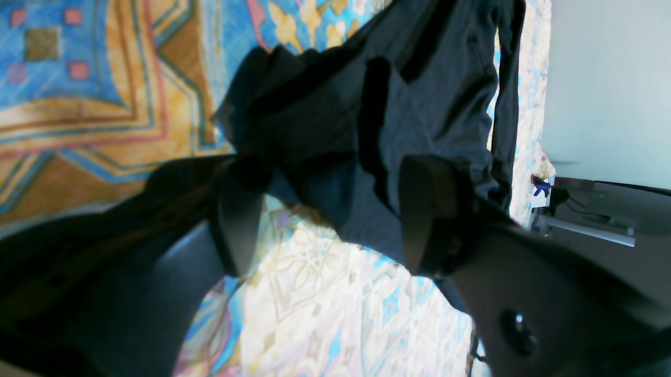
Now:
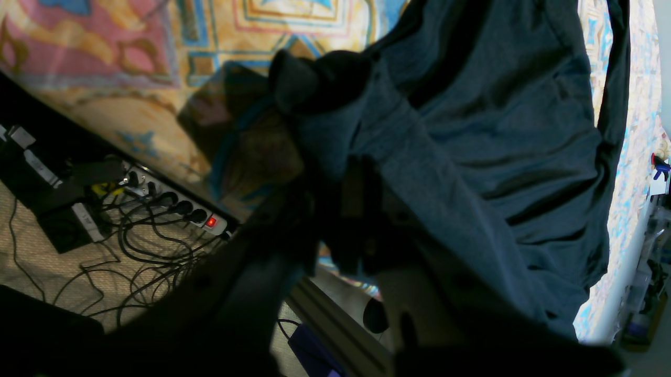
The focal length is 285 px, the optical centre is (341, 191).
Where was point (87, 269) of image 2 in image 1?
out of view
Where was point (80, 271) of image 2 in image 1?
out of view
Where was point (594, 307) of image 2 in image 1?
hidden
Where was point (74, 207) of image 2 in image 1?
out of view
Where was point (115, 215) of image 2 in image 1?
out of view
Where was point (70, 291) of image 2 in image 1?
out of view
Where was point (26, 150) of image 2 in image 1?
out of view
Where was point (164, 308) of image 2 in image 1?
on the gripper
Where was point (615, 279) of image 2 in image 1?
hidden
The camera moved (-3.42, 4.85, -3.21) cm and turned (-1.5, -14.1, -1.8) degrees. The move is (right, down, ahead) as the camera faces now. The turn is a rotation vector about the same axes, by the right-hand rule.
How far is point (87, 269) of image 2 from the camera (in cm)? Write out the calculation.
In image 1: out of view, so can't triangulate
Depth: about 68.8 cm
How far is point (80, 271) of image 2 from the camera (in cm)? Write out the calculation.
In image 1: out of view, so can't triangulate
Depth: about 68.3 cm
